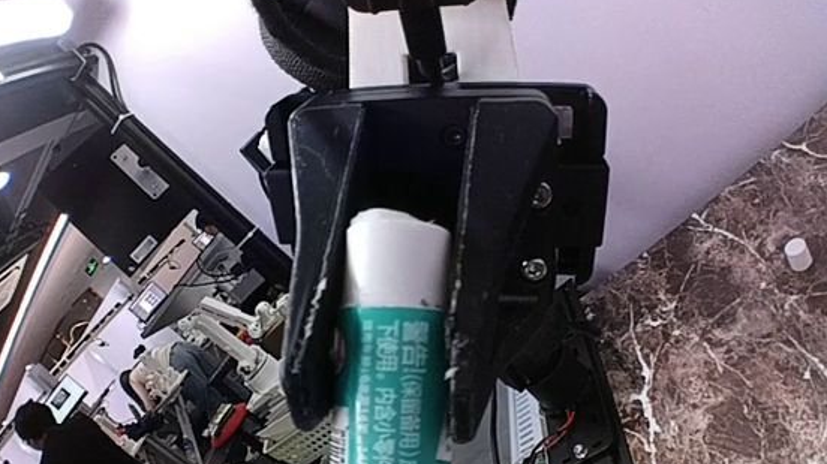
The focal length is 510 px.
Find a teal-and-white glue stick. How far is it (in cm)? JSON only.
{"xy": [388, 448], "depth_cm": 8.4}
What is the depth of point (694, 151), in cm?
56.1
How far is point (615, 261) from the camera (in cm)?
65.7
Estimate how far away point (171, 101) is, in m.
0.632
